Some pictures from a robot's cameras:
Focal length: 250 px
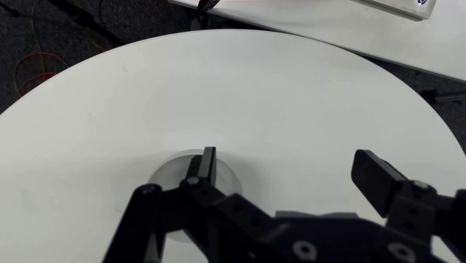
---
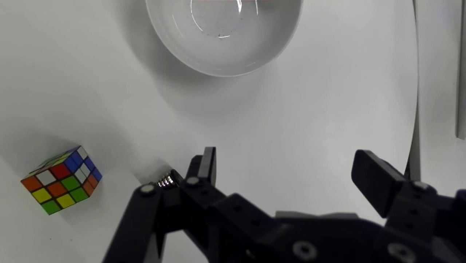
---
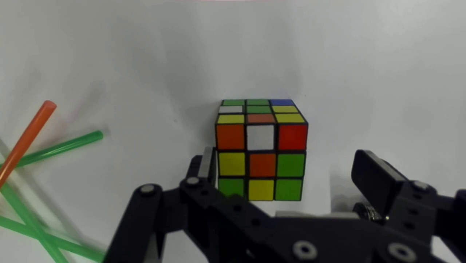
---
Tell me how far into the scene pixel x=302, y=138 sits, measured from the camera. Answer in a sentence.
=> The depth is 14.1cm.
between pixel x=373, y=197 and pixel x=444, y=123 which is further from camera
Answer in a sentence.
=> The farther one is pixel x=444, y=123.
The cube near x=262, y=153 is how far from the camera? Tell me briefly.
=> Around 14.8cm.
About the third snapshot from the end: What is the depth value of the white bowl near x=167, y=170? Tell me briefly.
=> Approximately 35.8cm.
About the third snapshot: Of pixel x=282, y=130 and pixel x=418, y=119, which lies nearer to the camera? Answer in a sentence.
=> The nearer one is pixel x=282, y=130.
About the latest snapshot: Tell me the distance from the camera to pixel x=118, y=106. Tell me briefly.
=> Maybe 20.0cm.
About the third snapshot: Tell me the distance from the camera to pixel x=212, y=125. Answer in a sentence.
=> That's 20.1cm.
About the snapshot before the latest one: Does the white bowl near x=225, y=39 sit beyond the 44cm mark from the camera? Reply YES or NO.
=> NO
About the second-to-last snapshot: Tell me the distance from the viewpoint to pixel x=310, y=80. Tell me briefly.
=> 36.7cm from the camera.
